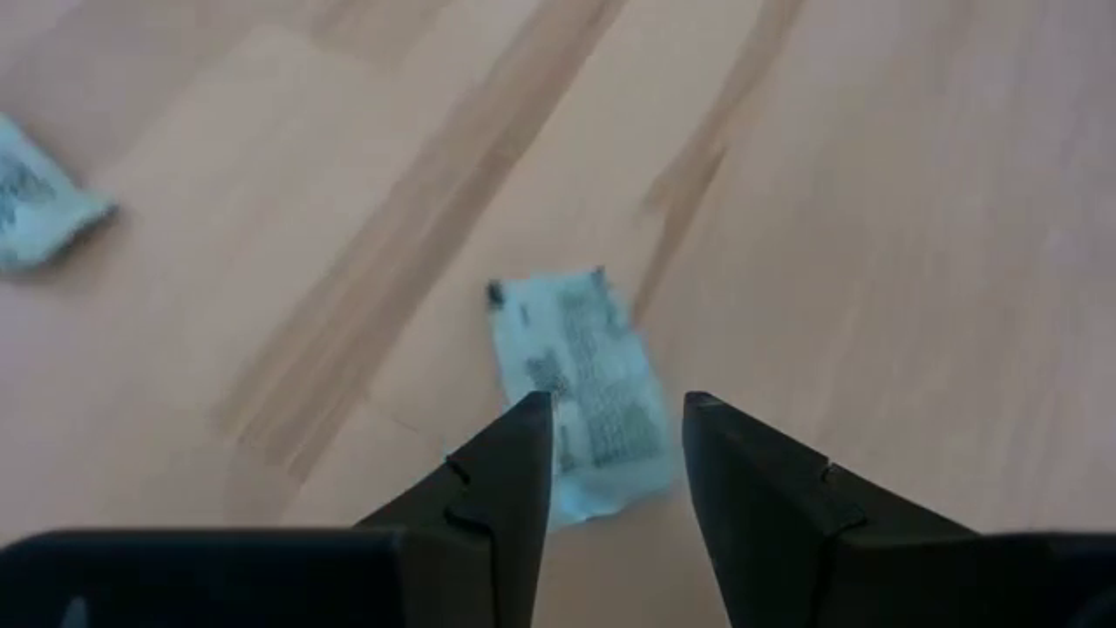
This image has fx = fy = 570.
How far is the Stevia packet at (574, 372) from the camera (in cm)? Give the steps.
Actual size: about 5.5 cm
Endpoints: (540, 276), (623, 507)
Size in the image = sqrt((623 - 540)^2 + (507 - 276)^2) = 245 px
Depth = focal length * actual size / size in the image = 570 * 5.5 / 245 = 12.8 cm
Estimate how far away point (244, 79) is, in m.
0.154
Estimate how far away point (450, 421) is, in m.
0.123
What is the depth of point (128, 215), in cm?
13.9
